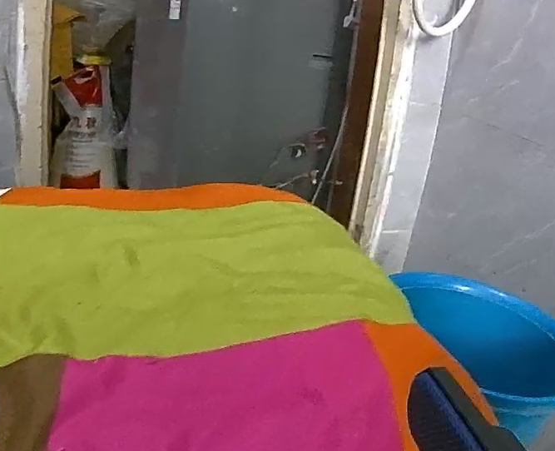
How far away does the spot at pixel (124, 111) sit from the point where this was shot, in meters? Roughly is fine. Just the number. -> 1.74
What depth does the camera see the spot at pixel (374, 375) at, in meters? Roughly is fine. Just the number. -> 0.26
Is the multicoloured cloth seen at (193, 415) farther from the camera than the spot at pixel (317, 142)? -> no
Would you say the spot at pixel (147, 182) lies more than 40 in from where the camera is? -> yes
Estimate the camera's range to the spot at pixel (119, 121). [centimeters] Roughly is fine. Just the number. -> 173
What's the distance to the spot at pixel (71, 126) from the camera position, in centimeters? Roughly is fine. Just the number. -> 163
